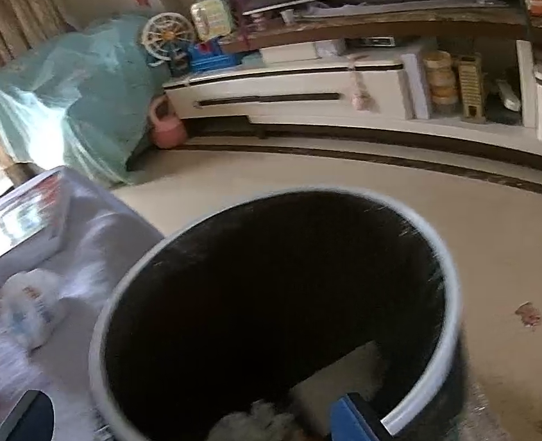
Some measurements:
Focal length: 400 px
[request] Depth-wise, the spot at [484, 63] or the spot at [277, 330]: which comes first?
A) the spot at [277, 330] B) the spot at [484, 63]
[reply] A
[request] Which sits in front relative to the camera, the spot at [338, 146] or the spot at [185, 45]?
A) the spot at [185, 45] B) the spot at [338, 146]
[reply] B
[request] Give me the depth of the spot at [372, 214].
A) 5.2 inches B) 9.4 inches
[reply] B
